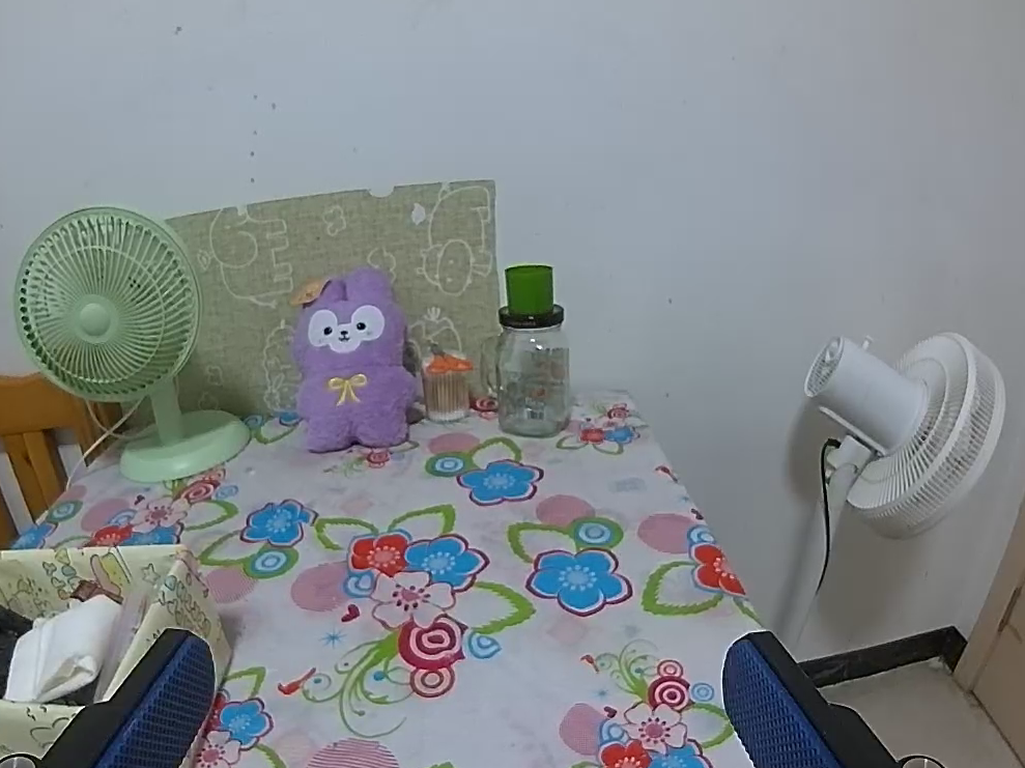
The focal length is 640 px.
1. If the green desk fan at x=106, y=287 were pushed straight toward the purple plush toy, which way would it move from the camera's view, left or right?
right
2. If you removed whichever of the purple plush toy or the green desk fan at x=106, y=287 is further right in the image, which would remain?
the green desk fan
3. Facing the same way as the lens, would the white cloth at x=59, y=656 be off to your right or left?
left
4. Would the white cloth at x=59, y=656 sit on the right once the photo is rotated through 180 degrees?
yes
